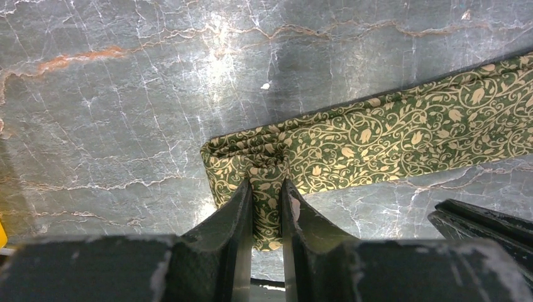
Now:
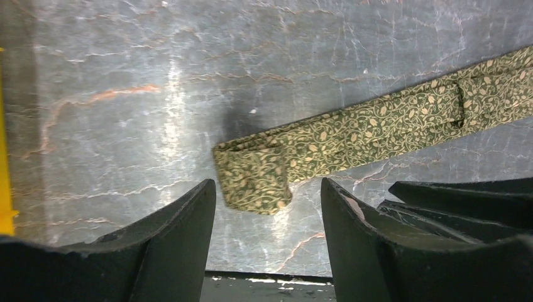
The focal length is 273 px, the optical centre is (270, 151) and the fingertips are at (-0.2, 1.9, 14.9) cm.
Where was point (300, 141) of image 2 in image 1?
[328, 141]
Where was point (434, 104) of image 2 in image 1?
out of view
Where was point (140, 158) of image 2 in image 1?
[117, 147]
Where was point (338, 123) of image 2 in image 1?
[392, 116]
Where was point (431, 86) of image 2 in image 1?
out of view
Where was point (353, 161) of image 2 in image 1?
[412, 168]
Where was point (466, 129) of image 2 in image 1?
out of view
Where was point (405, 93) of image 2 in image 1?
[528, 62]
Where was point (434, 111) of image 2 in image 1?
out of view
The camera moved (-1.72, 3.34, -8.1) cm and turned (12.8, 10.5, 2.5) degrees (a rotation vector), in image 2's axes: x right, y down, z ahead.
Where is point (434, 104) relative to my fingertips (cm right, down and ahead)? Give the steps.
Same point in image 1: out of view, so can't triangulate
Depth by eye: about 24.7 cm
Right of the camera: about 15.0 cm
Down from the camera: about -4.3 cm
From the fingertips = (right, down, depth) - fingertips = (15.0, -4.3, 24.7) - (-0.2, 1.9, 14.9) = (15.2, -6.2, 9.8) cm
Would the fingertips close on that exact spot? no
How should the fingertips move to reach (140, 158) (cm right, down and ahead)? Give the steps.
Same point in image 1: (117, 147)
Lens distortion: small
With the camera's turn undone = (117, 147) rotated by (-12.8, -10.5, -2.5) degrees = (39, 222)
Disparity in x = 39 - 140 = -101 px
Pixels from centre = 39 - 270 = -231 px
Depth = (focal length * move right - pixels from centre * move ahead) / disparity = (273 * (-1.72) - (-231) * (-8.1)) / (-101) = (-469.56 - 1871.1) / (-101) = -2340.66 / (-101) = 23.2 cm
Right of the camera: about -11.2 cm
Down from the camera: about 0.6 cm
From the fingertips = (right, down, depth) - fingertips = (-11.2, 0.6, 23.2) - (-0.2, 1.9, 14.9) = (-11.0, -1.3, 8.3) cm
Would the fingertips close on that exact spot? no
